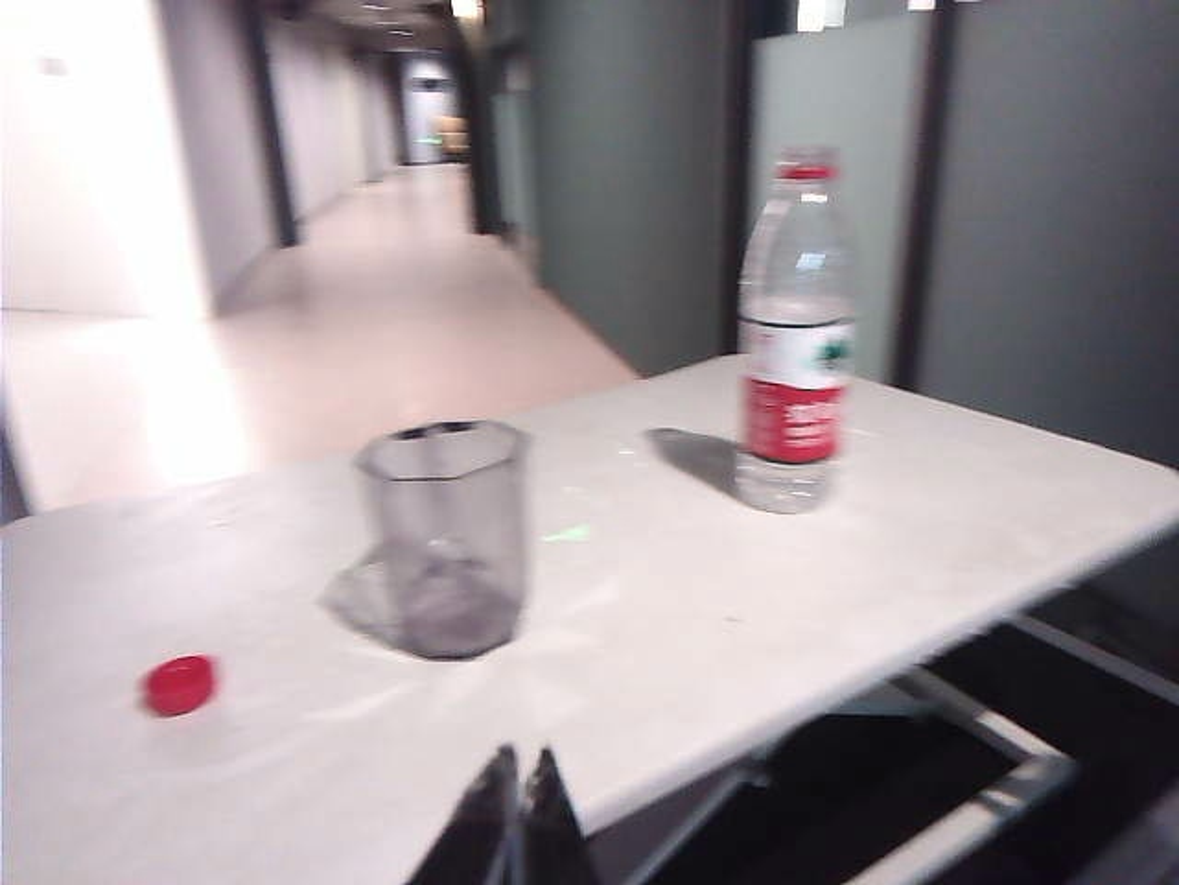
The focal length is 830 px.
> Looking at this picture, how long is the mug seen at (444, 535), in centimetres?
I make the mug seen at (444, 535) about 12.1 centimetres.
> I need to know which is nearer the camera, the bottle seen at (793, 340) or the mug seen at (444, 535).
The mug is closer.
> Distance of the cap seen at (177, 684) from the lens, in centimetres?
It's 39.8 centimetres away.
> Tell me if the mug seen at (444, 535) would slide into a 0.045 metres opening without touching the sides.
Nope
